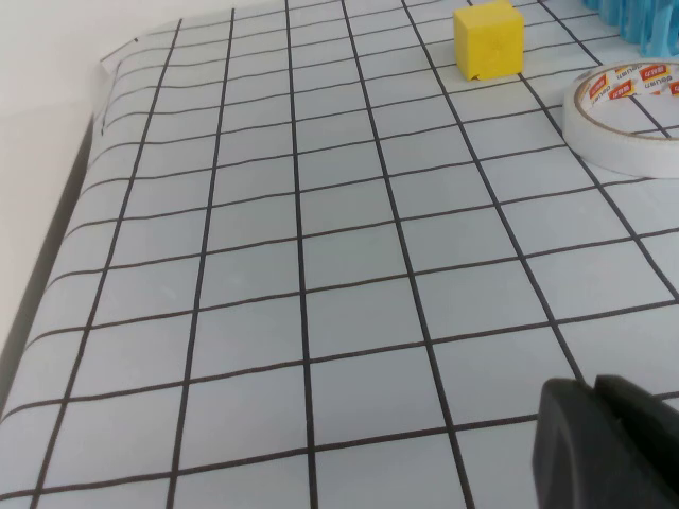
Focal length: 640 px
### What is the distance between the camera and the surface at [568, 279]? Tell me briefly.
0.299 meters, roughly.

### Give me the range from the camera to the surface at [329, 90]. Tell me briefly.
Roughly 0.489 meters.

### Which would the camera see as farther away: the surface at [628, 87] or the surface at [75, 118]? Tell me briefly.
The surface at [75, 118] is deeper.

